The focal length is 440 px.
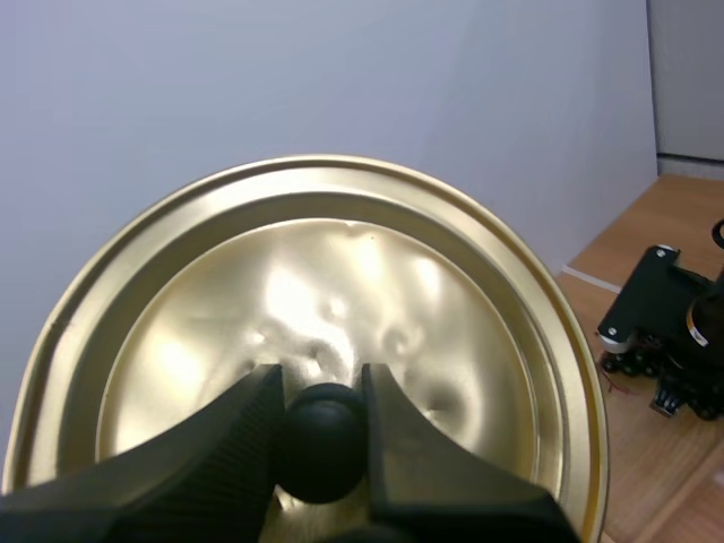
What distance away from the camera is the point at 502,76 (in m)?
0.533

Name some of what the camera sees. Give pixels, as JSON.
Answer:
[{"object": "lid", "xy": [338, 283]}]

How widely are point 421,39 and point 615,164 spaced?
0.424 m

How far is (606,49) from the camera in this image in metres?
0.616

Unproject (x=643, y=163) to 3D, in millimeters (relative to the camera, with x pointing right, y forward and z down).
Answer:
(465, 737, -172)

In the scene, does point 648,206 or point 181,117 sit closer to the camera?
point 181,117

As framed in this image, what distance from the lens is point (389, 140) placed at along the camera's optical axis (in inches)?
18.80

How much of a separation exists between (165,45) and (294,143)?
13.0 centimetres

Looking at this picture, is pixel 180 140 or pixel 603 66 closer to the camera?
pixel 180 140

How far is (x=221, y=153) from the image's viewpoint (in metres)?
0.383

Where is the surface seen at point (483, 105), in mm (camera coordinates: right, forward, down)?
(140, 532, -193)

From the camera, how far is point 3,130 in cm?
30.1

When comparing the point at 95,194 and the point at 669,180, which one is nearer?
the point at 95,194

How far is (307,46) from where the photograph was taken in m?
0.395

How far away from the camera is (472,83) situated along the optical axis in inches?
20.17

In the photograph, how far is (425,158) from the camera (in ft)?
1.678

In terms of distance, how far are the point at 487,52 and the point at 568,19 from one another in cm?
14.8

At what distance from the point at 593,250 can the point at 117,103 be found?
0.738 m
